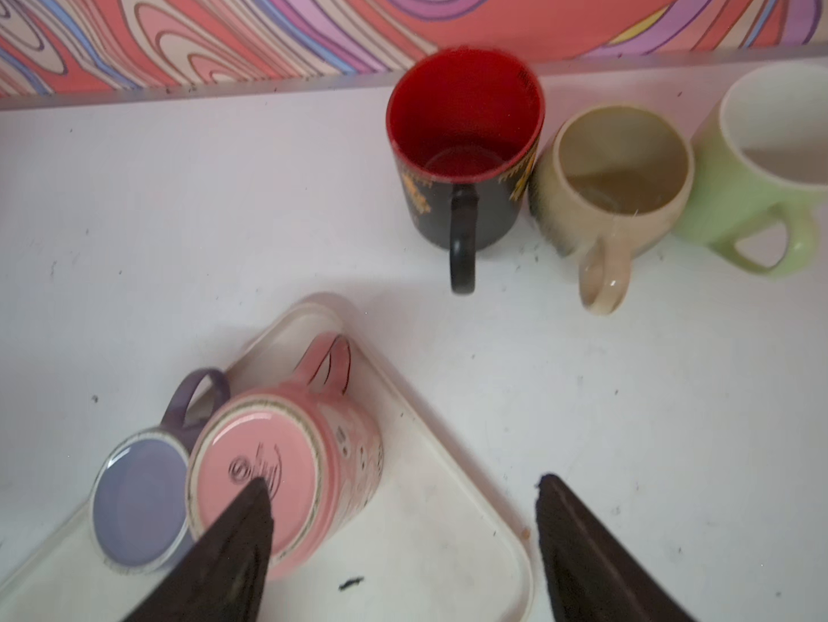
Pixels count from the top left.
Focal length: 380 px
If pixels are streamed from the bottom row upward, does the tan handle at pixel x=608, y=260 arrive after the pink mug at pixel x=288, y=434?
yes
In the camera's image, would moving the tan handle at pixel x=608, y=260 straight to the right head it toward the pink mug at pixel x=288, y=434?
no
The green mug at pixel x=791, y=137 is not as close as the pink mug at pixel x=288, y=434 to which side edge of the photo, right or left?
left
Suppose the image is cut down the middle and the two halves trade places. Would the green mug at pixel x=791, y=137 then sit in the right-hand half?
no
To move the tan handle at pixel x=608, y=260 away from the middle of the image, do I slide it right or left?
right
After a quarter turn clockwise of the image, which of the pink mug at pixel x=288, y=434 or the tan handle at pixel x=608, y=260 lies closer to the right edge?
the tan handle
